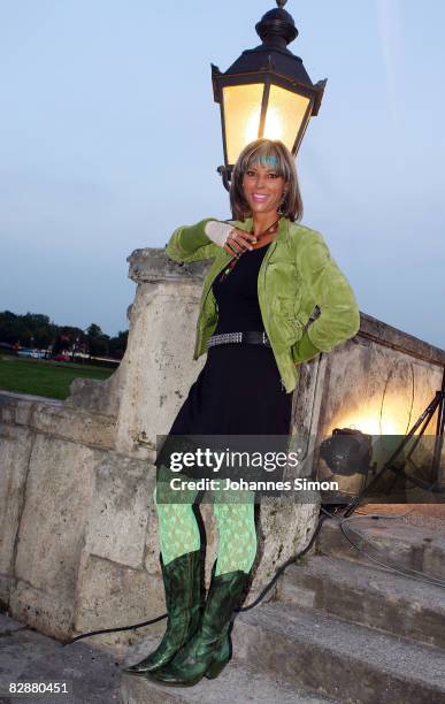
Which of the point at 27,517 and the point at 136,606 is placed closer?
the point at 136,606

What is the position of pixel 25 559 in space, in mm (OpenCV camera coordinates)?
(-1258, 1328, 3955)

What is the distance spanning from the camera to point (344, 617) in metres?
3.10

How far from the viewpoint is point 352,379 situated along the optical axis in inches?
204

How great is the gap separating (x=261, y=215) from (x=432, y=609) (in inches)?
77.9

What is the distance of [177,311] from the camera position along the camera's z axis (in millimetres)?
3518

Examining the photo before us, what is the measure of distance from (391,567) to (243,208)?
2.11 meters

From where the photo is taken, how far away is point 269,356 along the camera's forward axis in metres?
2.47

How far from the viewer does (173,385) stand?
349cm

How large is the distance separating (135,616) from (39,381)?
6446 mm

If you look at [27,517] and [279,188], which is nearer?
[279,188]

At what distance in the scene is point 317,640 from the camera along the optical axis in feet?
9.02

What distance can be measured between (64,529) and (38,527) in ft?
0.76

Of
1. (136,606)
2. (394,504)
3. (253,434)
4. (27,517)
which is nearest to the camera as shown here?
(253,434)

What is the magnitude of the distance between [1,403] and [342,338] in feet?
9.21

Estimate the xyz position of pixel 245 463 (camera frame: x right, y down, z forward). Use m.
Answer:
(0.09, 0.44, 2.44)

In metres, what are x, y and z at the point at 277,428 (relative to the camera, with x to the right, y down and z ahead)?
(0.22, 0.31, 2.49)

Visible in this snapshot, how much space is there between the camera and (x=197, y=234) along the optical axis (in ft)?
9.18

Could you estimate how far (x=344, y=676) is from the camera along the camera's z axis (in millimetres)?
2611

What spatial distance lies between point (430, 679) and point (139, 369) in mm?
2117

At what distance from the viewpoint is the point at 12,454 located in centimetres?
414

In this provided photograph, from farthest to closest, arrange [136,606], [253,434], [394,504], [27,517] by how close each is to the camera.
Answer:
[394,504], [27,517], [136,606], [253,434]

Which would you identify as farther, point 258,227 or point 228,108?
point 228,108
